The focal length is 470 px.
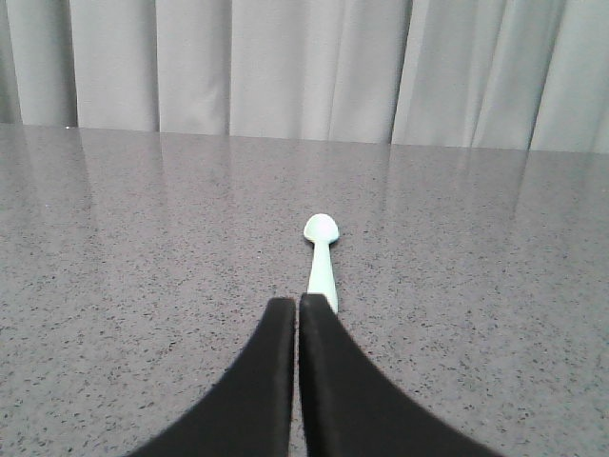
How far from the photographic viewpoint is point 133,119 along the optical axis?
79.5 centimetres

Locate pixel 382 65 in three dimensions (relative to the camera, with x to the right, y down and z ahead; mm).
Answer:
(141, -226, 747)

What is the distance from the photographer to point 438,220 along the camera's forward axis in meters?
0.49

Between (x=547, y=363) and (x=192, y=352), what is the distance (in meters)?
0.21

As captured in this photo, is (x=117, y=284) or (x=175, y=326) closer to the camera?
(x=175, y=326)

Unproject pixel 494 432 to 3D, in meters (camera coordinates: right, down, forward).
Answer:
(0.101, 0.112, 0.240)

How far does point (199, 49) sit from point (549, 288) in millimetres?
593

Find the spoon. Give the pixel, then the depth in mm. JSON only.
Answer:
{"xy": [322, 257], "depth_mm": 383}

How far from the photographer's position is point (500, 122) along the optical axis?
30.31 inches

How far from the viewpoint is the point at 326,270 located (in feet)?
1.20

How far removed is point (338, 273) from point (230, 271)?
0.09 metres

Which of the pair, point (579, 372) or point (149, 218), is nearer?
point (579, 372)

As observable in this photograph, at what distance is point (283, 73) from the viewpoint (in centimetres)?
75.9

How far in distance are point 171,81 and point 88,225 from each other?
38.3 cm

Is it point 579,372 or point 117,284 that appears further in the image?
point 117,284

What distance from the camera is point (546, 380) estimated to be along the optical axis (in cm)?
27.6

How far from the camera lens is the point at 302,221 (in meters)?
0.48

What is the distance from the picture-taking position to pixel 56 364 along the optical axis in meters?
0.27
